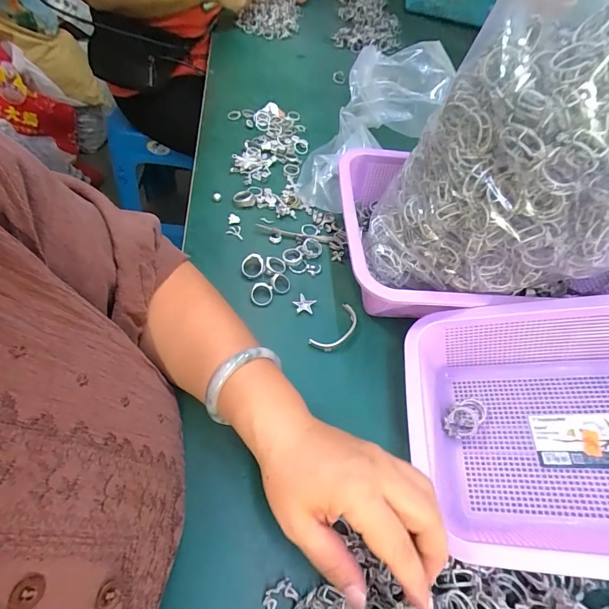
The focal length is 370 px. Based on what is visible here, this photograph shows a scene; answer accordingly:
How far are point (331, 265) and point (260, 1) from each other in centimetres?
63.4

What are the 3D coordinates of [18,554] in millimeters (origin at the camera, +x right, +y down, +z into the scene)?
(-126, 110, 164)

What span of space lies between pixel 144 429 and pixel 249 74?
626mm

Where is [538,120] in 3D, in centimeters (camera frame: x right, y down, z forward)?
(14.5, -11.4, 23.0)

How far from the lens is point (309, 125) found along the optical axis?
2.020 ft

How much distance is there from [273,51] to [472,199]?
0.592m

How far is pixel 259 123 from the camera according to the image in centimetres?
56.7

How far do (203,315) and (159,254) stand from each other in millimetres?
62

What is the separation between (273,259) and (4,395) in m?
0.286

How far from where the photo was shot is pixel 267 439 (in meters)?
0.242

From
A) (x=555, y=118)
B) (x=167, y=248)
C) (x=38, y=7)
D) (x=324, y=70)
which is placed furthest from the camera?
(x=38, y=7)

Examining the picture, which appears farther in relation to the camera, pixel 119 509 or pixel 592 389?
pixel 592 389

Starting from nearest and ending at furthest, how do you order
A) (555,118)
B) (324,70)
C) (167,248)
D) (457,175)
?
(555,118)
(457,175)
(167,248)
(324,70)

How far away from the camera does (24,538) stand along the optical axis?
16.5 cm

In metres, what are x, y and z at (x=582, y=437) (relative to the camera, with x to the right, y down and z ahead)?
(0.233, 0.112, 0.313)

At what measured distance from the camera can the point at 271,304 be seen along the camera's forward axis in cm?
39.9

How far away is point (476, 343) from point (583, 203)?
14.8 cm

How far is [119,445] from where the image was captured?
0.693 ft

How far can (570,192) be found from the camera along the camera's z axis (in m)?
0.241

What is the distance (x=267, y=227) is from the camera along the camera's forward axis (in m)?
0.452

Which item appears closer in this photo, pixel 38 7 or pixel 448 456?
pixel 448 456

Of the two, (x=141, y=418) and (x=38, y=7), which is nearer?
(x=141, y=418)

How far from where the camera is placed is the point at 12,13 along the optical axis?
3.737ft
